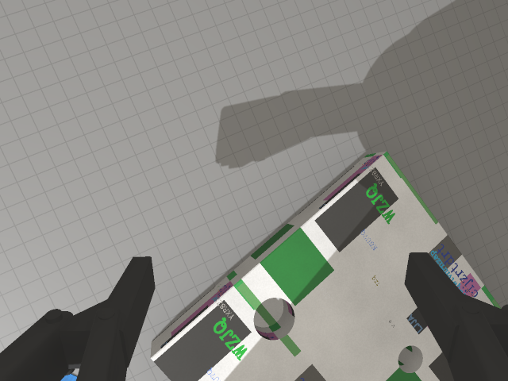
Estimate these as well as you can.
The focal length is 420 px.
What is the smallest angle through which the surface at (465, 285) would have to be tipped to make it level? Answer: 0°
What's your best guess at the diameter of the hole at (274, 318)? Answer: 0.022 metres
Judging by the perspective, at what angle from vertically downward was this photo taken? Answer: 12°
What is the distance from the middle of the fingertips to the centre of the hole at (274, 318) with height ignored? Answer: 0.038 metres
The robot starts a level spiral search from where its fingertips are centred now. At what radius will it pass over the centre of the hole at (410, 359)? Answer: 0.111 metres
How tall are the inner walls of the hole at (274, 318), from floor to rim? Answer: 0.020 metres
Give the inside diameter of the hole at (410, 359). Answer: 0.015 metres
